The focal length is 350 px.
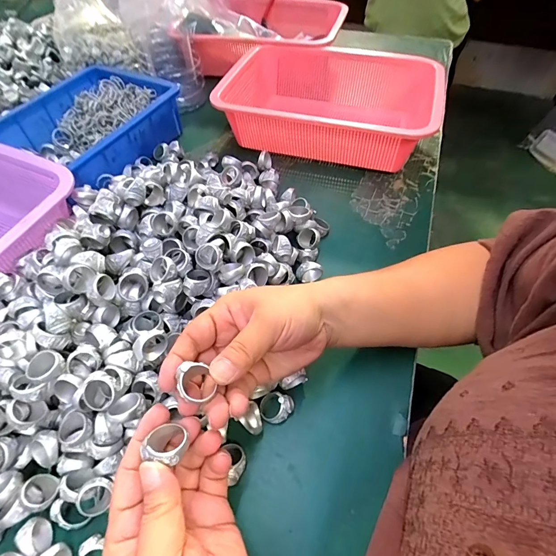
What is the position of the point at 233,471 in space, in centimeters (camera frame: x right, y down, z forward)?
(-3.4, 14.8, 26.5)

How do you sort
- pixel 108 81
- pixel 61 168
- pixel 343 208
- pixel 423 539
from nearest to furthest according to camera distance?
pixel 423 539
pixel 61 168
pixel 343 208
pixel 108 81

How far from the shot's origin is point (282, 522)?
0.26 m

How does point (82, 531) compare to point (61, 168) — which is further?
point (61, 168)

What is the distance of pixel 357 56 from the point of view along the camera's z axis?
0.55 metres

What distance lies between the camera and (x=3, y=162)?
1.291 ft

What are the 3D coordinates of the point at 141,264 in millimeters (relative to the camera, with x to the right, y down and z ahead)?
(-128, -12, 326)

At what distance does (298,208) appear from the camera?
400 mm

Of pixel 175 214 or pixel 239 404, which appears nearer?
pixel 239 404

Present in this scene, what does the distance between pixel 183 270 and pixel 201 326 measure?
0.09 metres

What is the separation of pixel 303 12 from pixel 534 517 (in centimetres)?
82.8

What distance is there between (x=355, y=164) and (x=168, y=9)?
1.471 ft

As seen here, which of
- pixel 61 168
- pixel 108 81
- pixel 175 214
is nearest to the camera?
pixel 175 214

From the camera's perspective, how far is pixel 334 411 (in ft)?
0.99

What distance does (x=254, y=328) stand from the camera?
0.760 feet

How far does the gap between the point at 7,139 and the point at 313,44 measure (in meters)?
0.47

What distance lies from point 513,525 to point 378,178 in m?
0.41

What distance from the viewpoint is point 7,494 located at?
0.815 ft

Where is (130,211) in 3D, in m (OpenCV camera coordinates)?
(-0.142, -0.064, 0.336)

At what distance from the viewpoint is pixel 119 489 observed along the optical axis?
0.20m

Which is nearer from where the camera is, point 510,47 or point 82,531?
point 82,531

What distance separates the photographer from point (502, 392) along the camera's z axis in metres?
0.21

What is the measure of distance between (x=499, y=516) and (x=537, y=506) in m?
0.02
